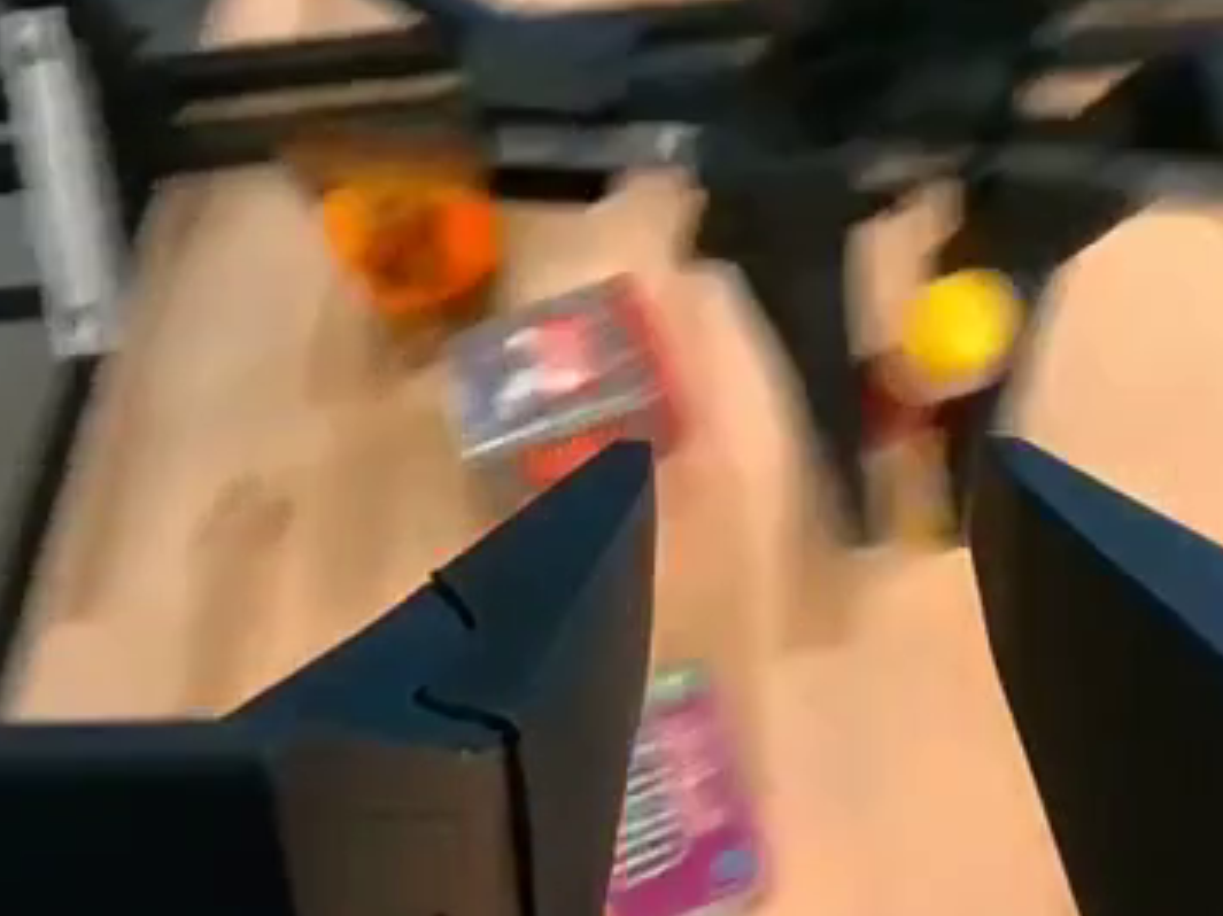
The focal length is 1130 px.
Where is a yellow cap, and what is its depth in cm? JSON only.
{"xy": [962, 315], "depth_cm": 18.9}
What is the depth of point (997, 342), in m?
0.192
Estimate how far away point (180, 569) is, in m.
0.437
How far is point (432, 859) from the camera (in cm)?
4.8
